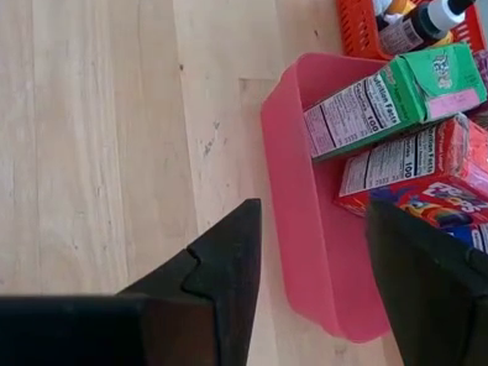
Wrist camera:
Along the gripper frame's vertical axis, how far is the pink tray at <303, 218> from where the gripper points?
down 7.8 cm

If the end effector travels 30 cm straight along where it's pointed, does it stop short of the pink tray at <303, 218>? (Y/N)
N

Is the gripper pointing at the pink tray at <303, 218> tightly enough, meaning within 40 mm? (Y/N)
N

